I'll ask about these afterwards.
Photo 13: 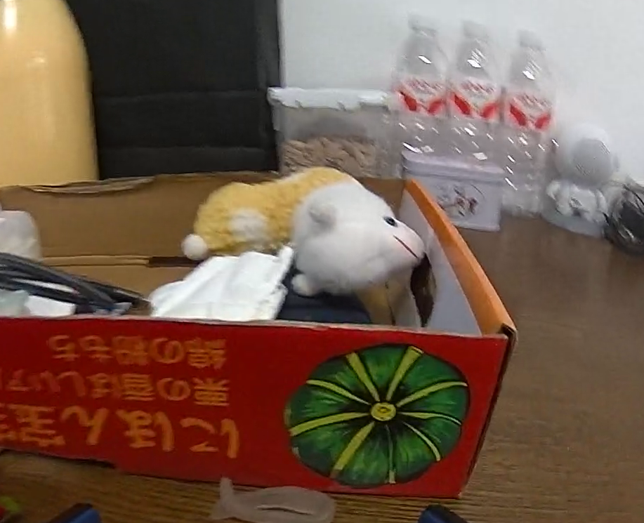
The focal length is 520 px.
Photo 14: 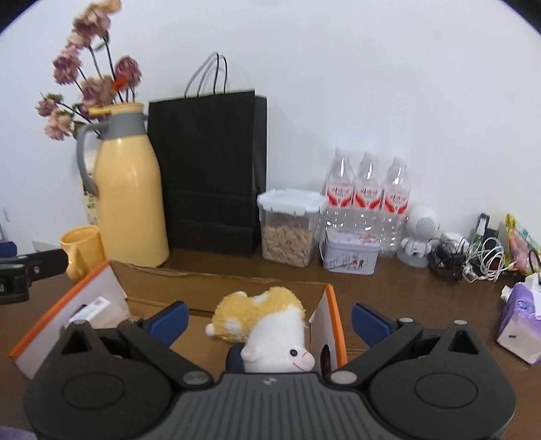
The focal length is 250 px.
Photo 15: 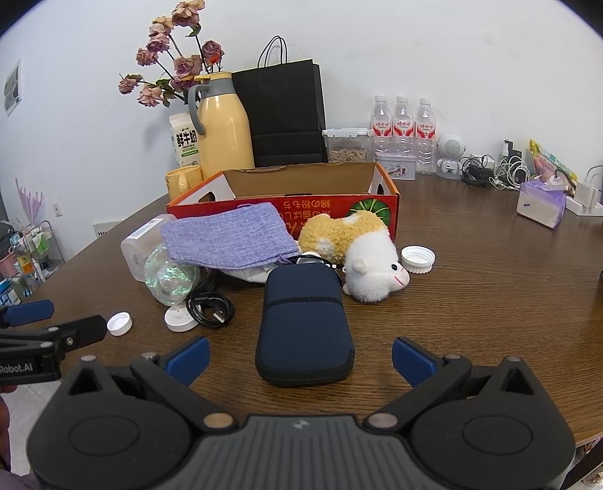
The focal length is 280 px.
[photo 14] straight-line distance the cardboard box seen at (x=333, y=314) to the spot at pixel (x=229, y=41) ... 0.59 m.
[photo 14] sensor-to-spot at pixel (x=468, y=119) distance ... 0.40 m.
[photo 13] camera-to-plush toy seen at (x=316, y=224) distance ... 0.24 m.
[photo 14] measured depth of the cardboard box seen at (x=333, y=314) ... 0.25 m.
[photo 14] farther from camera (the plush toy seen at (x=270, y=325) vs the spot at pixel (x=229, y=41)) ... The spot at pixel (x=229, y=41).
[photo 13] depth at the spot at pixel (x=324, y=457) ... 0.17 m.
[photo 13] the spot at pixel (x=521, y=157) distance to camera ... 0.57 m.
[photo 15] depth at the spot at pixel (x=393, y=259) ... 0.26 m.
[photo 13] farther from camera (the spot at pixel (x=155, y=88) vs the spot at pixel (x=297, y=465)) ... The spot at pixel (x=155, y=88).
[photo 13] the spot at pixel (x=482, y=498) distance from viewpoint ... 0.18 m.
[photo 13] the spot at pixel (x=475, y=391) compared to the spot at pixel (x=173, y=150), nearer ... The spot at pixel (x=475, y=391).
